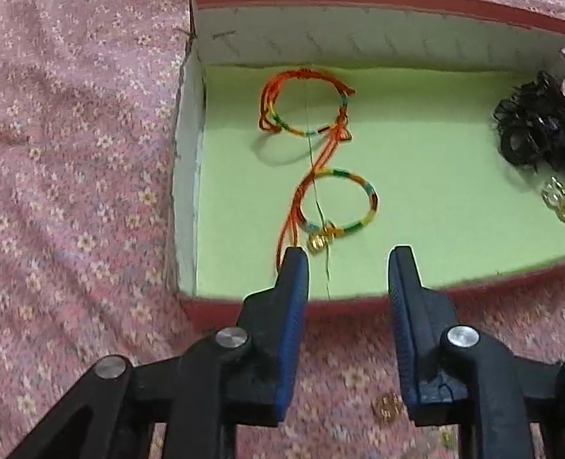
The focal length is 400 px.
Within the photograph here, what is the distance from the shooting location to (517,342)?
18.3 centimetres

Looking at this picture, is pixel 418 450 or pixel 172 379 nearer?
pixel 172 379

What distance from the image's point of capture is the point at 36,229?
207 millimetres

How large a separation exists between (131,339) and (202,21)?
0.178m

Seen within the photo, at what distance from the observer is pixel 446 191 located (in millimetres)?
231

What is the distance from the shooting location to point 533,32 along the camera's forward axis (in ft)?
0.705

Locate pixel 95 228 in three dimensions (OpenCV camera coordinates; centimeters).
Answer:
(-10.6, 0.3, 21.2)

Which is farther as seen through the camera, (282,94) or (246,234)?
(282,94)

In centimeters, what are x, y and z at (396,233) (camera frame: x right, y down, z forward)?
(6.3, 0.3, 21.7)

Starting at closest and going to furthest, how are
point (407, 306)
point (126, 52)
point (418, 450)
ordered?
point (407, 306) < point (418, 450) < point (126, 52)

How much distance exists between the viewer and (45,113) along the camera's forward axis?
256mm

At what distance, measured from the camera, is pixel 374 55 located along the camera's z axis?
0.801 ft

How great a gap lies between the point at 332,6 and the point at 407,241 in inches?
5.65

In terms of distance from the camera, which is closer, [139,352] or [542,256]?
[139,352]

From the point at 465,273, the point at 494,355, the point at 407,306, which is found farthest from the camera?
the point at 465,273

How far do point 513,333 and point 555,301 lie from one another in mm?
38

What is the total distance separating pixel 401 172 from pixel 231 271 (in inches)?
4.64

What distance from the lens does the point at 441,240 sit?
215 mm

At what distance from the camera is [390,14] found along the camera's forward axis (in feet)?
0.696

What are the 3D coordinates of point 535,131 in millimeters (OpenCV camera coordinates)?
(165, -60, 221)

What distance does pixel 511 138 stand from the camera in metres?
0.238

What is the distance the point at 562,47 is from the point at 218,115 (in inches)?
10.18

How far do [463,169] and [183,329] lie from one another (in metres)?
0.194
